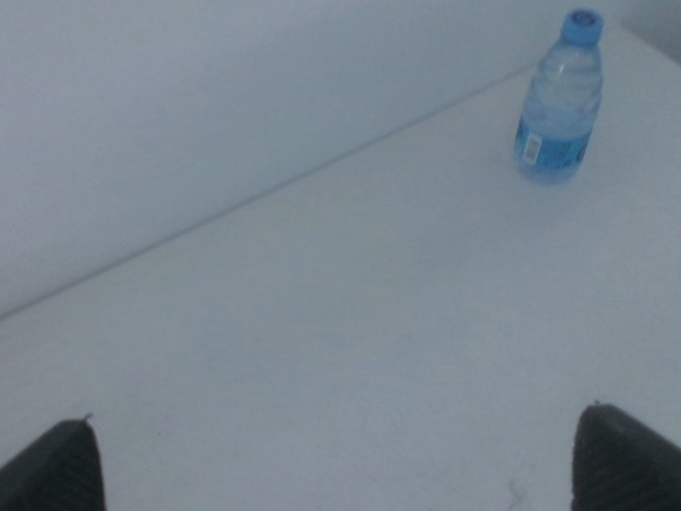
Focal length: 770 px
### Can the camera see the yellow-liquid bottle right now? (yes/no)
no

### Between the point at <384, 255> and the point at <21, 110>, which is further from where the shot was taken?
the point at <384, 255>

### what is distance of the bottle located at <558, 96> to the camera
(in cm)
roughly 68.3cm

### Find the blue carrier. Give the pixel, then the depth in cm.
I can't spot any blue carrier.

